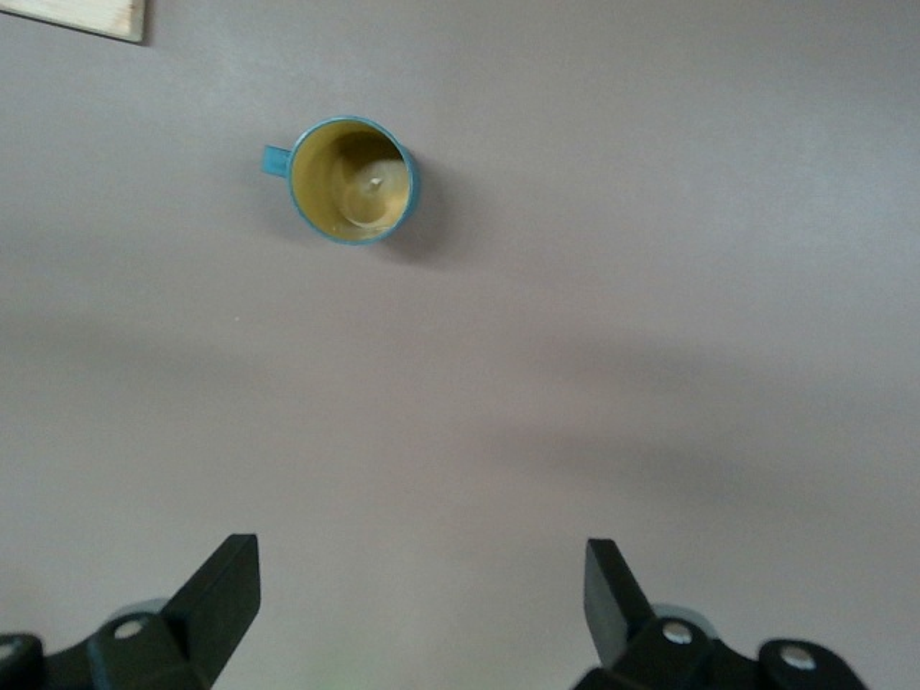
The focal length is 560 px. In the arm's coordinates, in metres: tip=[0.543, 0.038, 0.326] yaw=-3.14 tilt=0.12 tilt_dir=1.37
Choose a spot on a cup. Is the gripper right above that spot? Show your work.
Cup: at (350, 173)
Spot straight below the gripper: (456, 326)
Offset right in the picture ≈ -0.086 m
Offset up in the picture ≈ 0.129 m
Picture right, in the arm's axes = (cos(yaw), sin(yaw)) = (cos(-3.14), sin(-3.14)) = (-1.000, -0.002)
Picture up, in the arm's axes = (-sin(yaw), cos(yaw)) = (0.002, -1.000)
Move = offset right · picture right + offset up · picture up = -0.086 · (-1.000, -0.002) + 0.129 · (0.002, -1.000) = (0.086, -0.129) m
New position = tip + move = (0.543, 0.038) + (0.086, -0.129) = (0.629, -0.091) m
Distance to move = √(0.086² + (-0.129)²) = 0.155 m
Lined up (within 0.02 m)? 0.155 ≥ 0.02, so no
